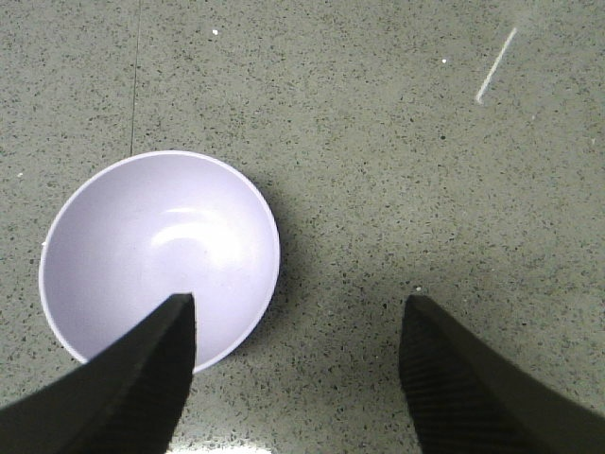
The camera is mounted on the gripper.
Q1. Horizontal alignment with the bowl at (166, 222) requires moving which way, left or right?
A1. left

Q2. What's the camera depth reading for the bowl at (166, 222)?
A2. 31.2 centimetres

